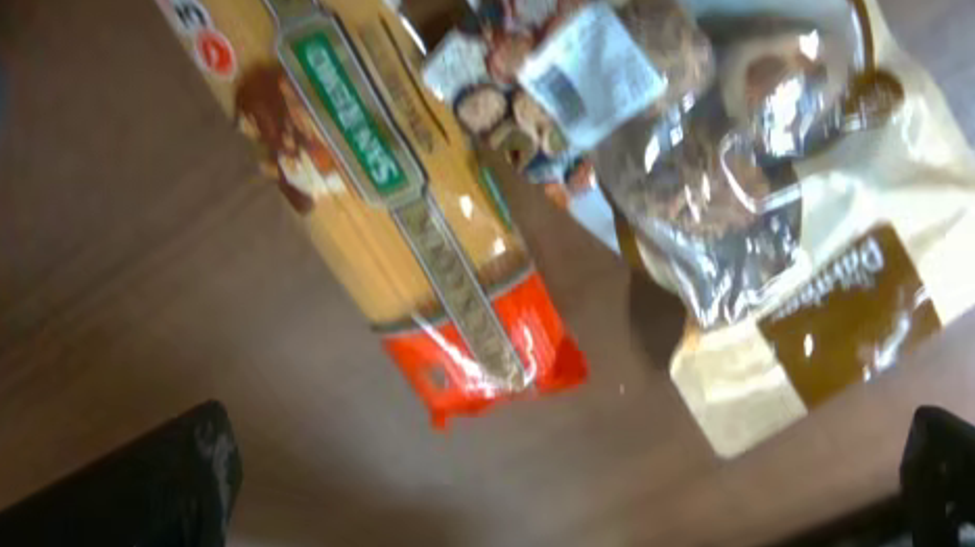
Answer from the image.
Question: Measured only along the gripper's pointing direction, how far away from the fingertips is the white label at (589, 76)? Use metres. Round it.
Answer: About 0.18m.

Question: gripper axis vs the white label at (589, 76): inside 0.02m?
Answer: Yes.

